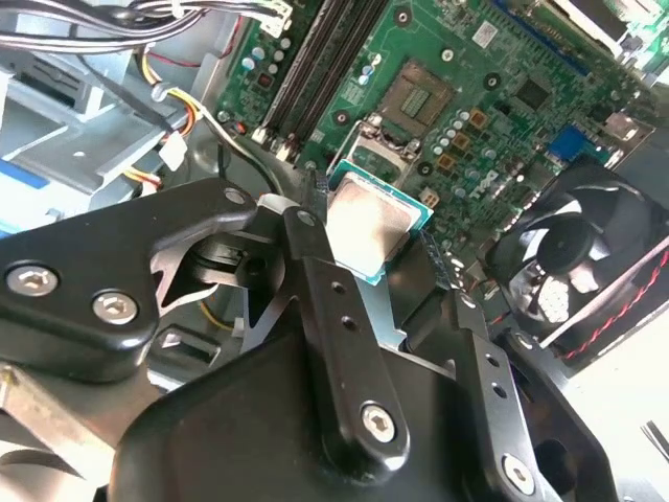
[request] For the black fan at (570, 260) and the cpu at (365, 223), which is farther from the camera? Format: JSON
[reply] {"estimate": "black fan"}
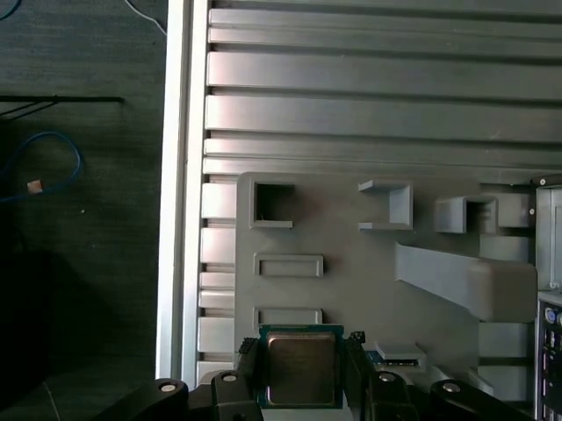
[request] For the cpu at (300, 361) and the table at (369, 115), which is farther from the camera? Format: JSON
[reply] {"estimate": "table"}
